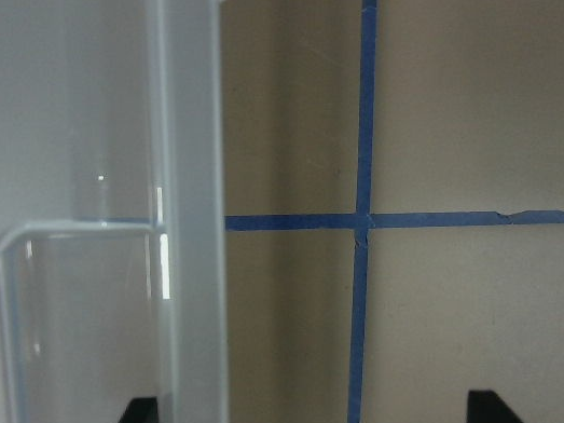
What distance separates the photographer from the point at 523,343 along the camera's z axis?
1.247 feet

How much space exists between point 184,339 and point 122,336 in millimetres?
39

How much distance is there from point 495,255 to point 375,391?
131 millimetres

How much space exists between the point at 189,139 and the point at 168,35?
6.1 cm

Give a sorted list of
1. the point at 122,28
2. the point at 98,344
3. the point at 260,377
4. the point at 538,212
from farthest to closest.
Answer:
the point at 538,212 → the point at 260,377 → the point at 98,344 → the point at 122,28

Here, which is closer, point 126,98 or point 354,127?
point 126,98

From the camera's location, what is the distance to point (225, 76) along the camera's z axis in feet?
1.002

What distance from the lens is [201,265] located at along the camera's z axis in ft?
1.042

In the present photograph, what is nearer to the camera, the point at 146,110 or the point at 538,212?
the point at 146,110

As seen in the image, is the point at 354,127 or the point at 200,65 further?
the point at 354,127

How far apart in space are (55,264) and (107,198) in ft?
0.166

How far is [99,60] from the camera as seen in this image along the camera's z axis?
0.288m

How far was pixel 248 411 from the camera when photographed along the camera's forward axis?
33.8 cm

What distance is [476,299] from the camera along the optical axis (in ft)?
1.200

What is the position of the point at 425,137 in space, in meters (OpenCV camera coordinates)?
(0.096, -0.050, 0.340)

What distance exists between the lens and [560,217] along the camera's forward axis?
1.221 ft

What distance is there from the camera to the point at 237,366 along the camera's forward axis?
0.332 meters

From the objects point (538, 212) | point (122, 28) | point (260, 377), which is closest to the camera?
point (122, 28)

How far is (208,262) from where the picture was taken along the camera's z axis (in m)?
0.318

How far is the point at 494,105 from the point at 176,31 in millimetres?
216

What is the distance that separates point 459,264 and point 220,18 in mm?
231

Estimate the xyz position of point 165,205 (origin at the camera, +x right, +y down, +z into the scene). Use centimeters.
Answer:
(-7.2, -0.4, 30.7)

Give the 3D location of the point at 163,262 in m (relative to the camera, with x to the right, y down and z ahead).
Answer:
(-0.074, 0.032, 0.312)
